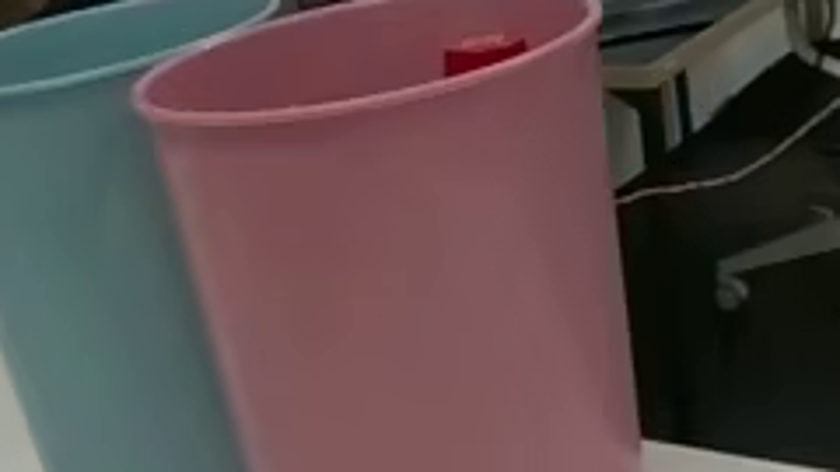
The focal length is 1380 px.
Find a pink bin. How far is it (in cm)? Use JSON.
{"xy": [425, 358], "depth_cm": 43.9}
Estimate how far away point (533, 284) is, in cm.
44.2
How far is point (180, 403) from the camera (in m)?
0.571
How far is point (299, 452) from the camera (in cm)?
46.9
